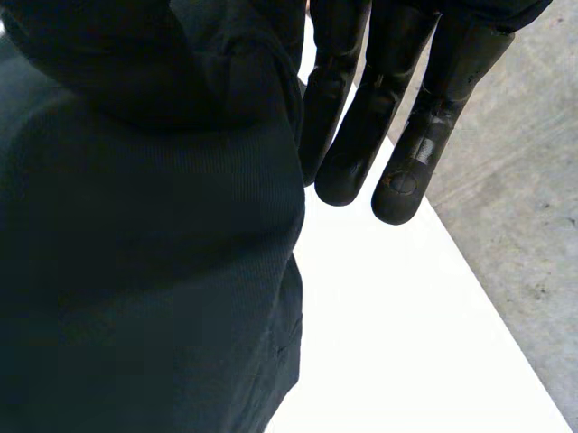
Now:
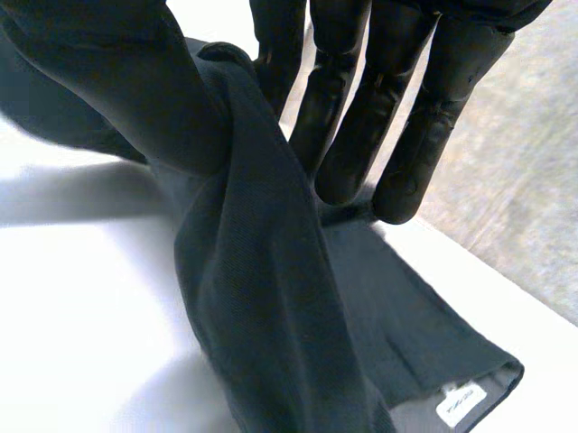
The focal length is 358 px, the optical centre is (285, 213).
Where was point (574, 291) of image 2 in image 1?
[505, 271]
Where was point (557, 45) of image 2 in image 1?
out of view
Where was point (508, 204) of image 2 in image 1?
[488, 176]
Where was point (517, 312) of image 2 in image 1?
[448, 270]
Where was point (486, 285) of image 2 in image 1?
[433, 239]
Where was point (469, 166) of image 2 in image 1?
[469, 128]
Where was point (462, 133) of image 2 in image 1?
[480, 91]
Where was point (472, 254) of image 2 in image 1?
[435, 211]
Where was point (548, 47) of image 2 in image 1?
out of view
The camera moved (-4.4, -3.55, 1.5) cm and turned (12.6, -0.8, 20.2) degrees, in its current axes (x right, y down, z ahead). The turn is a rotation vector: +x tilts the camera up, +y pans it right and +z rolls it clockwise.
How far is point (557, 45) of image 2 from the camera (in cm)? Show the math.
Match in image 1: out of view, so can't triangulate
Depth ≈ 54.9 cm
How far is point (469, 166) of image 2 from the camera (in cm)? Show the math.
Match in image 1: (469, 128)
Lens distortion: small
Without the rotation = (469, 128) rotated by (-12.6, 0.8, -20.2) degrees = (441, 150)
Shift in x = 441 − 469 = -28 px
Pixels from centre = 441 − 285 = 156 px
Depth = (focal length × move right − pixels from centre × move ahead) / shift = (358 × (-4.4) − 156 × 1.5) / (-28) = (-1575.2 − 234) / (-28) = -1809.2 / (-28) = 64.6 cm
